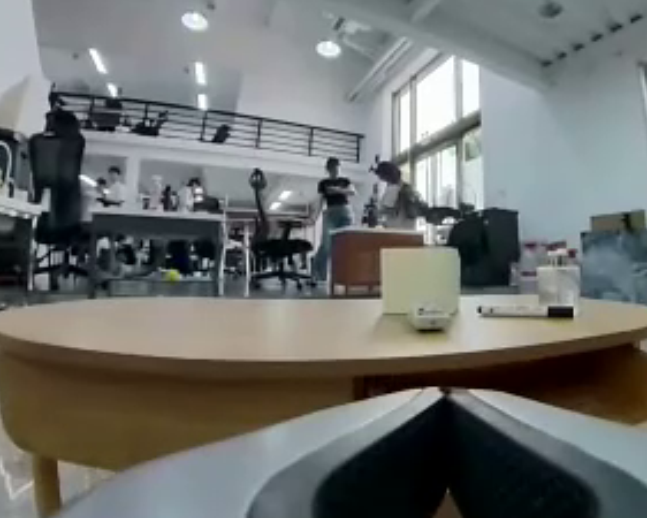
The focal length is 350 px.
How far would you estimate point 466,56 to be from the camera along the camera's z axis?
3047mm

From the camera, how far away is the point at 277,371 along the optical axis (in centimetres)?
31.5

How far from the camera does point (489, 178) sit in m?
4.424

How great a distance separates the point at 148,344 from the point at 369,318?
28.3 centimetres

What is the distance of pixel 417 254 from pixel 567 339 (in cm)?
26.4

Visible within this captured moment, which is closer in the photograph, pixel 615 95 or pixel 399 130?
pixel 615 95

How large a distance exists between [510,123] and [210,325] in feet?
15.611

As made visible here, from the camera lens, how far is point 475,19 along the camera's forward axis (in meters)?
2.756

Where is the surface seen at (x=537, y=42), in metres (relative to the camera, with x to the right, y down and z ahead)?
(2.197, -2.404, 2.852)

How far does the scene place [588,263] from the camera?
242.8 cm

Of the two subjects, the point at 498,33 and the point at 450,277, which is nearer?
the point at 450,277

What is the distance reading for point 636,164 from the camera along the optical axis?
234.0cm

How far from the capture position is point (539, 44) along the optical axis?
2884 millimetres

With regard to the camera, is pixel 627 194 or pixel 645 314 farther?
pixel 627 194

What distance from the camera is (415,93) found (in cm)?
590.0

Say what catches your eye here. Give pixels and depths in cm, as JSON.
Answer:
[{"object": "table", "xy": [194, 337], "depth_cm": 39.3}]

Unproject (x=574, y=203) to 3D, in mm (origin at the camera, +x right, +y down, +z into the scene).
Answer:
(2692, -576, 3080)

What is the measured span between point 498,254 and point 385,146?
3.266 meters
